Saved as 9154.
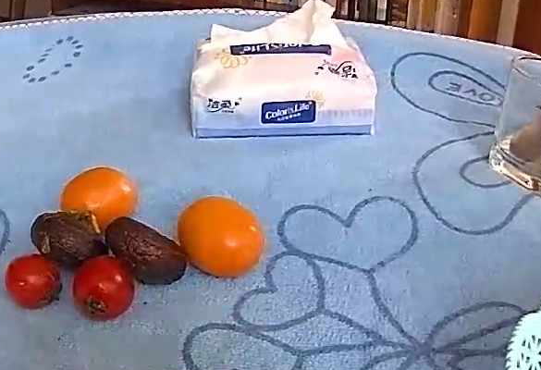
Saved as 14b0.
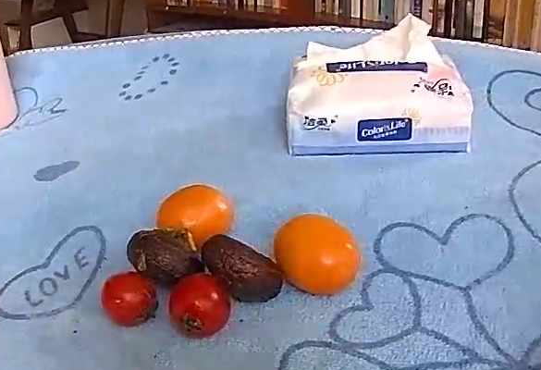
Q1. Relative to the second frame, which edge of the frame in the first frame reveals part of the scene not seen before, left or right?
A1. Right.

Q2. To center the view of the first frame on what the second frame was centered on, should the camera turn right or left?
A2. Left.

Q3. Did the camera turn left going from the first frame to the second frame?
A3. Yes.

